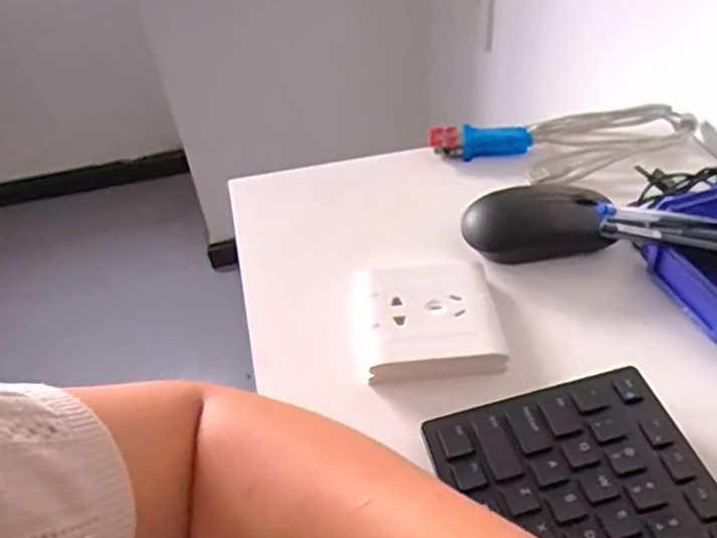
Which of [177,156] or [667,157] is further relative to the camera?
[177,156]

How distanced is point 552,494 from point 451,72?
80.5 cm

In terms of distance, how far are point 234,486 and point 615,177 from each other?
1.322 feet

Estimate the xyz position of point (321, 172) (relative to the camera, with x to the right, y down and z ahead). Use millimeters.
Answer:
(-32, -82, 570)

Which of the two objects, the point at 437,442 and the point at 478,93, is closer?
the point at 437,442

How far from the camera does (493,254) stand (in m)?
0.46

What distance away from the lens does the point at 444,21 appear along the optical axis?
0.99 m

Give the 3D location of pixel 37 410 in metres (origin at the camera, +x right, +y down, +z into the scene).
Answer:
(-0.115, 0.051, 0.241)

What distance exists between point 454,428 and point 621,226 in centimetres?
17.2

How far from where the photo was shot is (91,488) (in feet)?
0.79

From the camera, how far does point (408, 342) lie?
1.330ft

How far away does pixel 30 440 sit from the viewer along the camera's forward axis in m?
0.23

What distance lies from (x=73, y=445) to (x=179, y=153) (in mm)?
1587

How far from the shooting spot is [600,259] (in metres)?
0.47

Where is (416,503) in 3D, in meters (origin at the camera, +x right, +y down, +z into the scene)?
(0.021, 0.085, 0.243)

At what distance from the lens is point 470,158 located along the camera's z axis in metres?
0.56

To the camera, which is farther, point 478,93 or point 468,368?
point 478,93

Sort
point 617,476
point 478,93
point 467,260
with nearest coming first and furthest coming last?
point 617,476 → point 467,260 → point 478,93

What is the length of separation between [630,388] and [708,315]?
0.285ft

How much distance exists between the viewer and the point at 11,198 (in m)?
1.82

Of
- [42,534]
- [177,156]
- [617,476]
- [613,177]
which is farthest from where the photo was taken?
[177,156]

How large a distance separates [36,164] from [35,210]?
0.389 feet

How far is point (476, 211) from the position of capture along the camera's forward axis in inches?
18.79
